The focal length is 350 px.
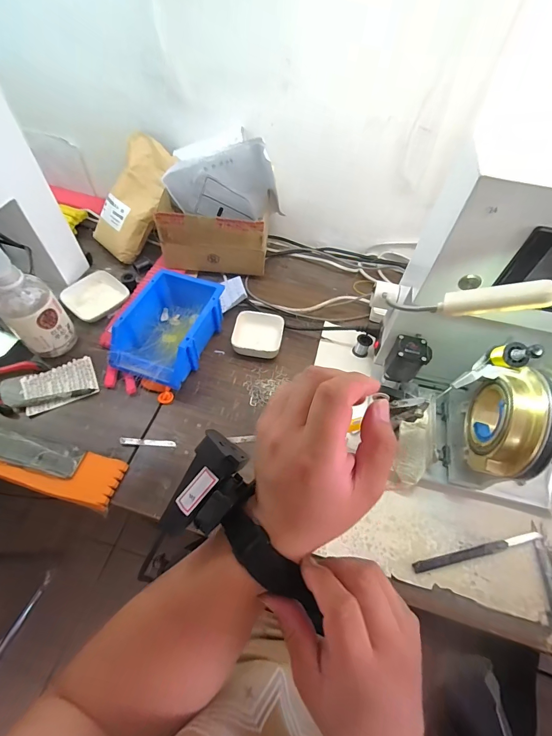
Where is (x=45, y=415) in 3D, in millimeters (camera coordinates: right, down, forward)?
(-350, 72, 531)

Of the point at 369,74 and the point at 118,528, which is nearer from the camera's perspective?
the point at 369,74

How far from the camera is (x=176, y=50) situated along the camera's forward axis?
554 mm

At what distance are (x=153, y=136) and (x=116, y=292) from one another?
0.304 metres

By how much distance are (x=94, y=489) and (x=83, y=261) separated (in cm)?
44.3

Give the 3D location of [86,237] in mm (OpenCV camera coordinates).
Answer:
(-423, -292, 781)

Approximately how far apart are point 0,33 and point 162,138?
27.1cm

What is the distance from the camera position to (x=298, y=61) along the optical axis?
1.740 feet

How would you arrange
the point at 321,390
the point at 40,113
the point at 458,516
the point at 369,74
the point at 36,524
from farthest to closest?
the point at 36,524
the point at 40,113
the point at 369,74
the point at 458,516
the point at 321,390

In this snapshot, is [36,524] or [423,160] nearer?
[423,160]

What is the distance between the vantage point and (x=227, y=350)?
23.81 inches

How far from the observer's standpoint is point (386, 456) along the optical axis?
0.228 m

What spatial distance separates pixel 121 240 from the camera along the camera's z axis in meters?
0.702

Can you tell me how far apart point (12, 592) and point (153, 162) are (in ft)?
3.935

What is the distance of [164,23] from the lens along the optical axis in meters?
0.529

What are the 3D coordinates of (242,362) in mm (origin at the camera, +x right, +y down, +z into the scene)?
(-56, -10, 594)

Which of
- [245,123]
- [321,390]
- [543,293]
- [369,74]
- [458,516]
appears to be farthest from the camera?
[245,123]

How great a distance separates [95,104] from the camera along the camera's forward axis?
28.82 inches

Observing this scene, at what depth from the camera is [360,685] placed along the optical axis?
198 mm

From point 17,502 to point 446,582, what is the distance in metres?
1.081

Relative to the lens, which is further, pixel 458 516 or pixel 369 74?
pixel 369 74

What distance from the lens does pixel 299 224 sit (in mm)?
755

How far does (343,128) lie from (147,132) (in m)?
0.367
